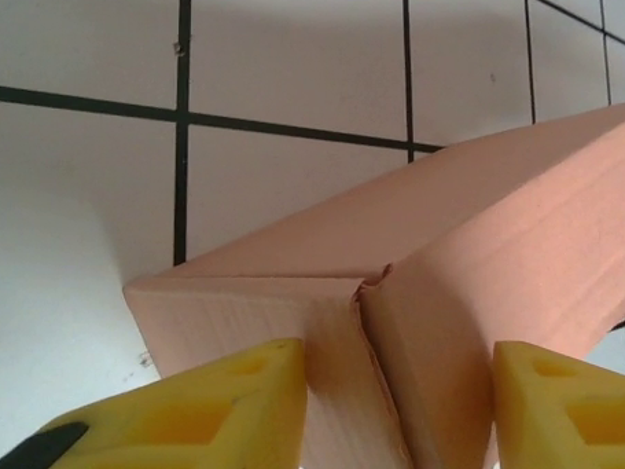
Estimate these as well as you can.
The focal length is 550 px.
Question: With respect to the gripper, is the cardboard @ [530, 234] located on the left or on the right?
Answer: right

Question: Teleop check — nudging the hand 1 cm forward, would it still be short of the cardboard @ [530, 234]? Reply YES or NO.
Answer: YES

Question: In the wrist cam view, is the cardboard @ [530, 234] up or down from where the gripper points, and by how much in centimeters?
Answer: 1.3 cm up

